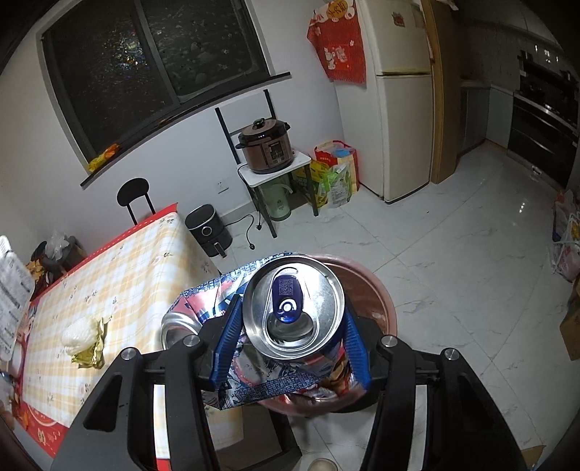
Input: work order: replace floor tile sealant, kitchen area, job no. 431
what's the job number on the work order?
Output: 431
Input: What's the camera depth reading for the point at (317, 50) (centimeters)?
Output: 108.3 cm
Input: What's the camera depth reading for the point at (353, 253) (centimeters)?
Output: 123.4 cm
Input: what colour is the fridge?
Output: white
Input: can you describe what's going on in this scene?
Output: a black gripper is holding a shiny round metal object and a crumpled printed wrapper over a round basin on the floor. around it is a home interior with a table on the left, a small stand with a cooker on it by the wall, and a fridge further back. there's a big dark window above the table.
